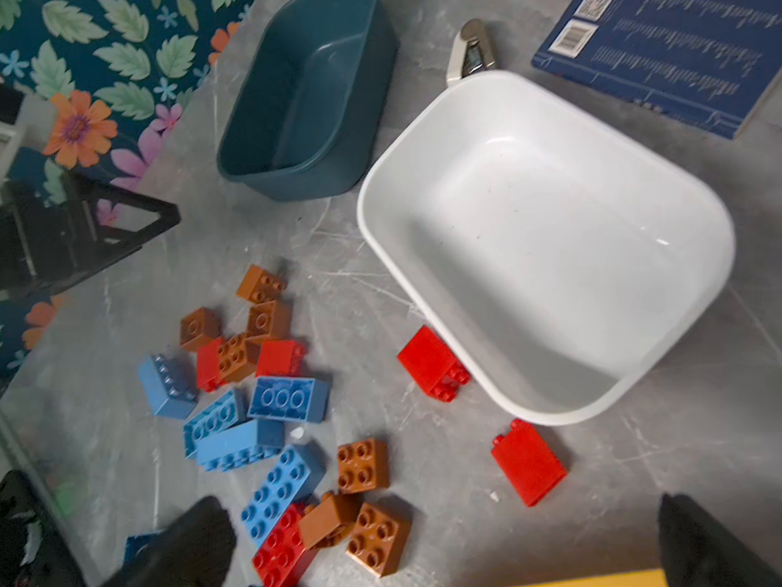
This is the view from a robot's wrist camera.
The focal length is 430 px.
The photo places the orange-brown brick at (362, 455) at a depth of 31.1cm.
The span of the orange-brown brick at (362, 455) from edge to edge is 3.5cm.
